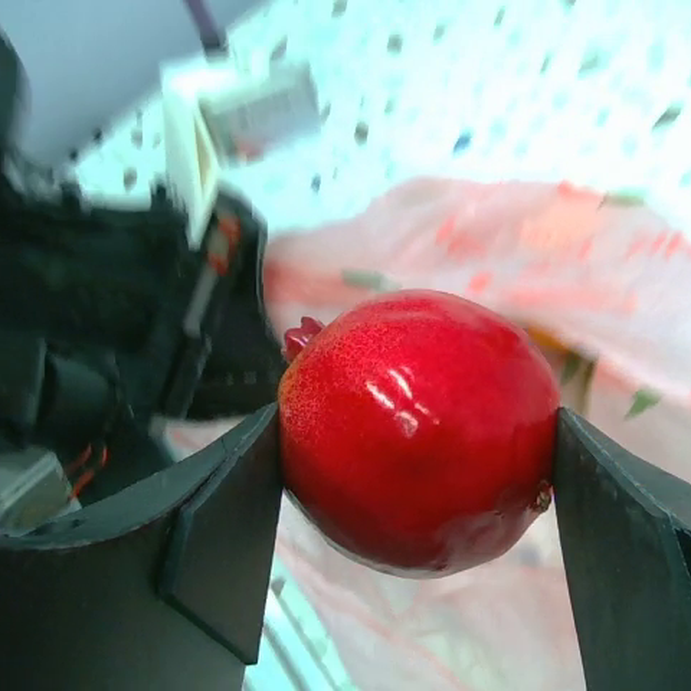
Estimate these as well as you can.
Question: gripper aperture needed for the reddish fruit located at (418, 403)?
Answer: 0.062 m

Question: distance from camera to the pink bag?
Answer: 0.330 m

